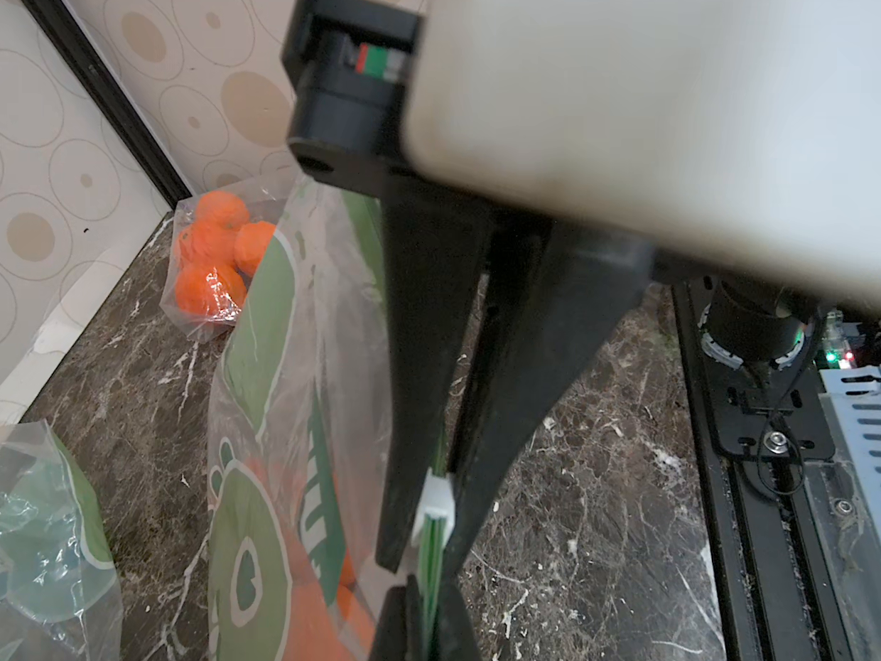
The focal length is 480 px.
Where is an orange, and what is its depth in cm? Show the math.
Location: (222, 208)
Edge pixels: (198, 203), (248, 214)
Size in the image = √((248 - 198)² + (214 - 203)²) = 51 px
Actual size ≈ 6.3 cm
Depth = focal length × actual size / size in the image = 480 × 6.3 / 51 = 59.3 cm
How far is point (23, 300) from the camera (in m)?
0.611
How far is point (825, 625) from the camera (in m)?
0.280
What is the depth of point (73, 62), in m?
0.639
